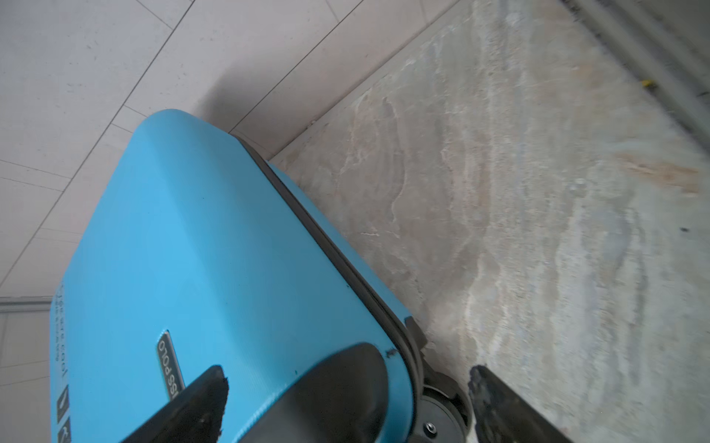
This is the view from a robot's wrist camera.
### Of the spot at (605, 210) and the spot at (171, 408), which has the smaller depth? Format: JSON
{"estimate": "spot at (171, 408)"}

### What's the 3D distance the spot at (524, 345) to the spot at (99, 408) (cm)? Round it. Format: JSON
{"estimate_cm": 37}

### How far off is the spot at (524, 345) from whoever took this picture (cm)? Round it. Format: JSON
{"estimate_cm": 23}

